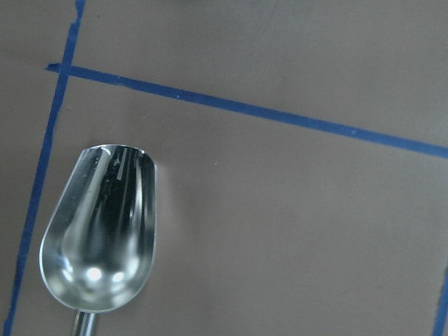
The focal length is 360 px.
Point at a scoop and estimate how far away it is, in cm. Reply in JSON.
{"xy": [99, 240], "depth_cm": 31.8}
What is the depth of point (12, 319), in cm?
35.5
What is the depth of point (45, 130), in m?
0.354
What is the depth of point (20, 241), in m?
0.355
